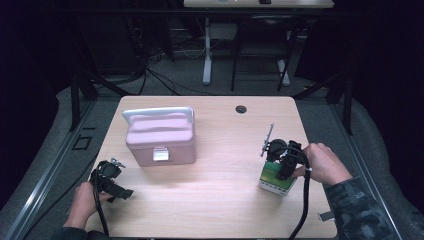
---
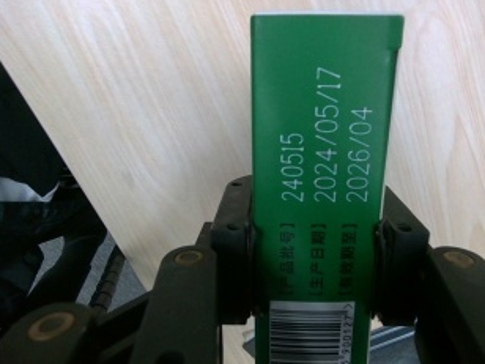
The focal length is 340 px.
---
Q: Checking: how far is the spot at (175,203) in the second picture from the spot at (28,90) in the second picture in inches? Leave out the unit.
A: 4.5
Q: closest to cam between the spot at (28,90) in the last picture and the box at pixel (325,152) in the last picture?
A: box at pixel (325,152) in the last picture
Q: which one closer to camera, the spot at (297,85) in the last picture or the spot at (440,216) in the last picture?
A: spot at (297,85) in the last picture
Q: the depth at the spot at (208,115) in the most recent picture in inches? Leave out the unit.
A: 9.0
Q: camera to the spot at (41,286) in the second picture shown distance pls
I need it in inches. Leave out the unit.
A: 16.4
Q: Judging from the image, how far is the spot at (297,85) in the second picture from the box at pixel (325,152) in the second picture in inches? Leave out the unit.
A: 0.6
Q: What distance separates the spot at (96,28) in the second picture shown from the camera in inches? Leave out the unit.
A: 8.5
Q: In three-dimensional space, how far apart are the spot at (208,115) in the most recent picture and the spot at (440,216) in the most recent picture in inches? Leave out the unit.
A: 7.3
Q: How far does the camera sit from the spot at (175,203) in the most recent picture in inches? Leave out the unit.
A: 9.7
